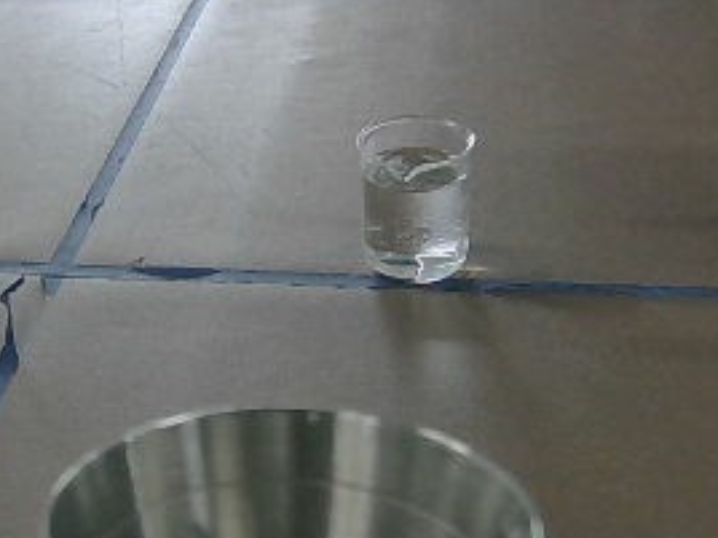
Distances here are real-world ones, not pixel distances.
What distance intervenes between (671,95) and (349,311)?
0.27 metres

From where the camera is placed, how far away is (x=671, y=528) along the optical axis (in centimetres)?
42.3

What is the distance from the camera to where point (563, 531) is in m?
0.42

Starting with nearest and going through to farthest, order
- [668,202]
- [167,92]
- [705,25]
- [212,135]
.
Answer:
[668,202]
[212,135]
[167,92]
[705,25]

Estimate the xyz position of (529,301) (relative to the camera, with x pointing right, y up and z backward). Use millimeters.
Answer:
(71, -14, -540)

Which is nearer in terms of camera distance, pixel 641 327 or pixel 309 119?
pixel 641 327

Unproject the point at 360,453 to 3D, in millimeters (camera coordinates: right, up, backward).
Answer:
(0, -30, -201)

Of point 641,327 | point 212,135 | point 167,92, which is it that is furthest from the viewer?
point 167,92

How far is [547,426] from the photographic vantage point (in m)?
0.47

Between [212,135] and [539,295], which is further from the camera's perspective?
[212,135]

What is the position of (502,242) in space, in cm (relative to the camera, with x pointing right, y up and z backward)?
(6.4, 1.2, -58.1)

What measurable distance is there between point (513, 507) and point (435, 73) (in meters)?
0.58

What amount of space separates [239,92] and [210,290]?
0.22m

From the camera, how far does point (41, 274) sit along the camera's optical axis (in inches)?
22.02

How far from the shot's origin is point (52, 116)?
0.71 m

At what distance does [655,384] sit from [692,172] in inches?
6.99

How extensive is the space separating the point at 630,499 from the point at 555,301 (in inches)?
4.85

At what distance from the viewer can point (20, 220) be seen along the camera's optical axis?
603mm

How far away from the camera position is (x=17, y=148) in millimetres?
671

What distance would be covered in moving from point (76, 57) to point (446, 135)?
32.2 centimetres

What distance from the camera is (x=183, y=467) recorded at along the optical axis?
197mm

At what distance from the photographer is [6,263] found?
0.57 metres
